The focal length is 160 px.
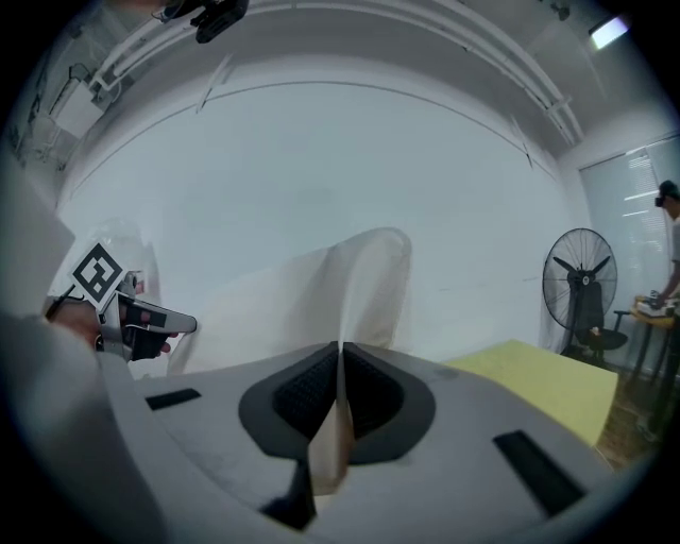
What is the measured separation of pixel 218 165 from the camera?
20.97 inches

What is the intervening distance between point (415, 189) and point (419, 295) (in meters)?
0.452

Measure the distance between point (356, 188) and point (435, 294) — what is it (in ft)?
1.783

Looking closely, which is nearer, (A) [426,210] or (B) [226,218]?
(B) [226,218]

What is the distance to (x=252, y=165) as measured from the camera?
1.804 feet

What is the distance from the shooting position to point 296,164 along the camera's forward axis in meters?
0.569

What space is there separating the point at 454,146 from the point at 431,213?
49.2cm

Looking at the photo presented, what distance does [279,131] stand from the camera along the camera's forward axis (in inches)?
22.08

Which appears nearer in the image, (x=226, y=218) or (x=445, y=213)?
(x=226, y=218)

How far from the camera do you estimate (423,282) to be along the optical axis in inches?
24.19

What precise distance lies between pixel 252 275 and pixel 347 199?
1.514 feet

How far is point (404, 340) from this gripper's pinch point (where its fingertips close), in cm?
61.1

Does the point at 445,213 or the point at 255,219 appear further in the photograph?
the point at 445,213

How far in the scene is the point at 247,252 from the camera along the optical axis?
0.548 m

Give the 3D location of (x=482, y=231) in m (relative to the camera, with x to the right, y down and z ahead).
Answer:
(0.721, -0.185, 0.658)

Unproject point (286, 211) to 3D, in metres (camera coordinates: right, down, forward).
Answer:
(-0.208, -0.206, 0.565)

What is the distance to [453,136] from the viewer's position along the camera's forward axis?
655 mm

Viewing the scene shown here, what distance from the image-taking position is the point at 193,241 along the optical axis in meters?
0.523

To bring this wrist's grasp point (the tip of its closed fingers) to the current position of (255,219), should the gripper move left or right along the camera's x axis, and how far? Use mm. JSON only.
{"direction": "left", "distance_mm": 321}

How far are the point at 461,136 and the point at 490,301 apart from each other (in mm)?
963

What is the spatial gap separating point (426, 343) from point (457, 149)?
3.358 ft

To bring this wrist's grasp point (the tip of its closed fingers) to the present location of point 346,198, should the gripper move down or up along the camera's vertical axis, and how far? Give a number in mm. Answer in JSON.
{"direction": "up", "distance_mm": 318}

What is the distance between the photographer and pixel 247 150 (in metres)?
0.546

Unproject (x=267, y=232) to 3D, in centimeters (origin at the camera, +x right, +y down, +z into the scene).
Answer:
(-27.7, -13.0, 55.7)

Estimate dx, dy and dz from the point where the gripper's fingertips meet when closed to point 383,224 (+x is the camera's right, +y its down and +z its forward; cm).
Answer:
(16.5, -21.8, 49.4)
